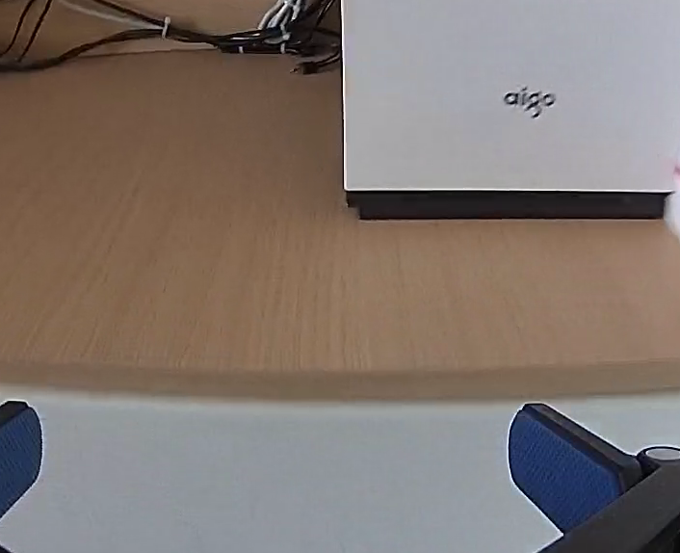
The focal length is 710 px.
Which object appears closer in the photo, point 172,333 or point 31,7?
point 172,333

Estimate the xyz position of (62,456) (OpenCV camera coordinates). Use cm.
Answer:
(-13.1, 8.7, 32.0)

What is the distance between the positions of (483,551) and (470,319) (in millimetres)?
128

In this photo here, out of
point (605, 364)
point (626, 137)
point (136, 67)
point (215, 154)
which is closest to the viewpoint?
point (605, 364)

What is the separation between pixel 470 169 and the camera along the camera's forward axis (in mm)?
390

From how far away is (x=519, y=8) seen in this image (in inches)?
13.53

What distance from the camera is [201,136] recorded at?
0.532 meters

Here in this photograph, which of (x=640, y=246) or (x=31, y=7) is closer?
(x=640, y=246)

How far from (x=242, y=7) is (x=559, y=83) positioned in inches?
18.25

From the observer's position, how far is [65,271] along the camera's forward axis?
365 millimetres

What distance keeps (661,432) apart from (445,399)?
10.8 centimetres

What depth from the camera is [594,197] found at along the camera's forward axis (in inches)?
15.84

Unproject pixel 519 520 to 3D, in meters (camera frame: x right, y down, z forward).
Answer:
(0.092, 0.122, 0.342)

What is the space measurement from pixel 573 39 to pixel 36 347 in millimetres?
307

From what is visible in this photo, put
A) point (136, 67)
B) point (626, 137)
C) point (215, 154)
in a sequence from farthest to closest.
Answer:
point (136, 67) → point (215, 154) → point (626, 137)

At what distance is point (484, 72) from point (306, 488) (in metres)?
0.226

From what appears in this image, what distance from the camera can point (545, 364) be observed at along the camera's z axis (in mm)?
298

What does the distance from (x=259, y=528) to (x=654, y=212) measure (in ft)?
0.941

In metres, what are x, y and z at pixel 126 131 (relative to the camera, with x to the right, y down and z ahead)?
(-0.167, -0.115, 0.547)

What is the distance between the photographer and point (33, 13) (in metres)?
0.728

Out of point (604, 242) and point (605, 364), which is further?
point (604, 242)

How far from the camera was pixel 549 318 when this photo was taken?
12.83 inches

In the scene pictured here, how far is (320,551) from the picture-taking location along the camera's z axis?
0.354 meters
